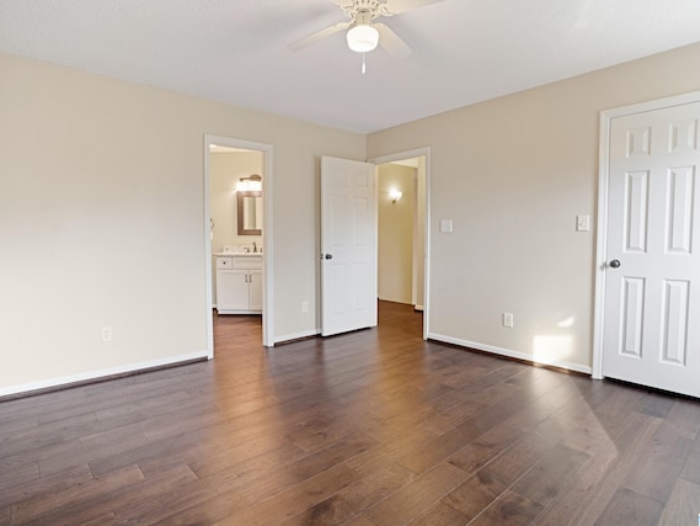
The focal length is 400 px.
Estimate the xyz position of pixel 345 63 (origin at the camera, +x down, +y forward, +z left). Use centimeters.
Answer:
(-150, 299, 4)

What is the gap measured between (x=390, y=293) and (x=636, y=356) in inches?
170

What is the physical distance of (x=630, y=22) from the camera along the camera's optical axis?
2.48m

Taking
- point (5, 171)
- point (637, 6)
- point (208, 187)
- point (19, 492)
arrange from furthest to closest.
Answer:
point (208, 187), point (5, 171), point (637, 6), point (19, 492)

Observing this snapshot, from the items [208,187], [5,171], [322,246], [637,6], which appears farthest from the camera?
[322,246]

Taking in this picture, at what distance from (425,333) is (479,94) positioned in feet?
8.31

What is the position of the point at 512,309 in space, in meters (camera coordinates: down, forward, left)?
(0.44, 3.82, -1.54)

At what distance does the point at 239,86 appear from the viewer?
11.3ft

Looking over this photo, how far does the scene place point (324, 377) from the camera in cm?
332

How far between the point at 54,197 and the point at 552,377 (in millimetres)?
4221

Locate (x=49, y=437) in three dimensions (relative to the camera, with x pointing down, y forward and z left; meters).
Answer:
(1.04, 2.30, 1.78)

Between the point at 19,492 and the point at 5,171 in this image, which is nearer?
the point at 19,492

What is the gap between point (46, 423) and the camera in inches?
97.2

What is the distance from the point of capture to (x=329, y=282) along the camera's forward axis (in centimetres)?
463

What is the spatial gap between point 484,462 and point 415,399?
2.70 ft

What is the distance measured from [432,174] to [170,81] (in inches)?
107

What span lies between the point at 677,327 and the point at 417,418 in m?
2.01

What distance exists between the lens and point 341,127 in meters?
4.79

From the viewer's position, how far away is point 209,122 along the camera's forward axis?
377cm

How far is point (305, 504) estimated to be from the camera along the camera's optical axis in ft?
5.73

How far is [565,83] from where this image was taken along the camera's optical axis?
3.38 m

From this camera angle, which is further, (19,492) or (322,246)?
(322,246)

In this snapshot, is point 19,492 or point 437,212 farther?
point 437,212
